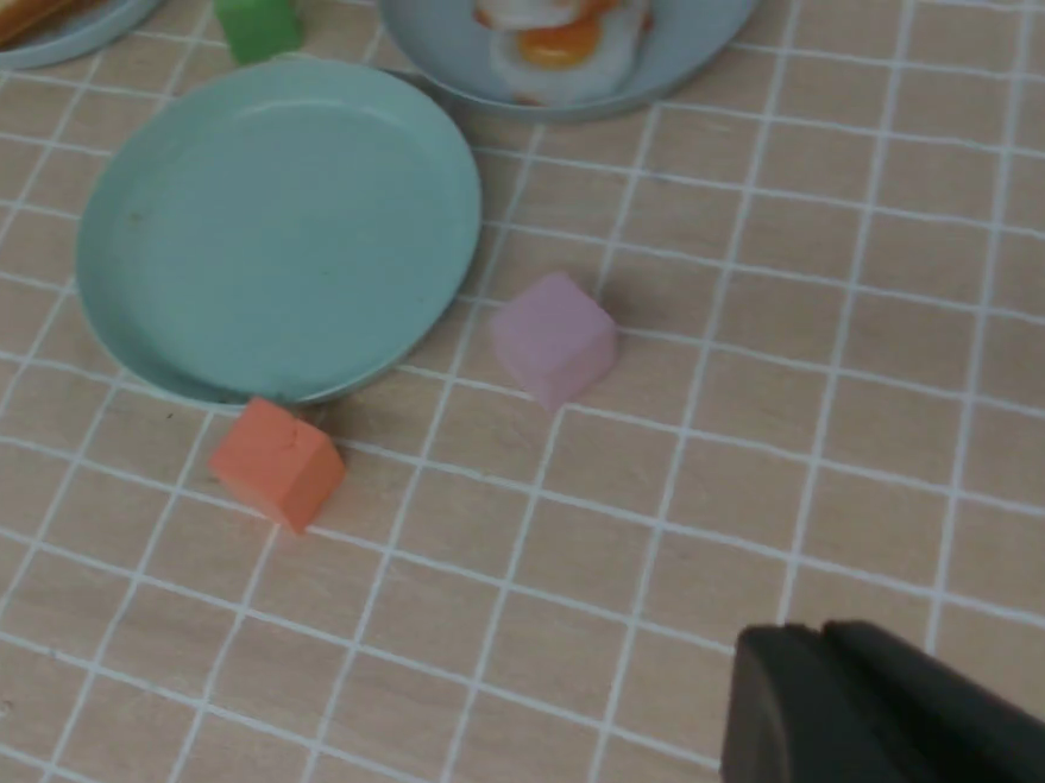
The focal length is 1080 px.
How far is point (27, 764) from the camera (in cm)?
41.5
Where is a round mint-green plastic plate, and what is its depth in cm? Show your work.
Position in the image: (279, 235)
Edges: (80, 232), (478, 232)
Apparent span = 478 - 80 = 398 px
Actual span ~ 18.6 cm
Depth = focal length * actual span / apparent span = 1080 * 18.6 / 398 = 50.5 cm
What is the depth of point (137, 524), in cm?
45.1
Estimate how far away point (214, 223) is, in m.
0.509
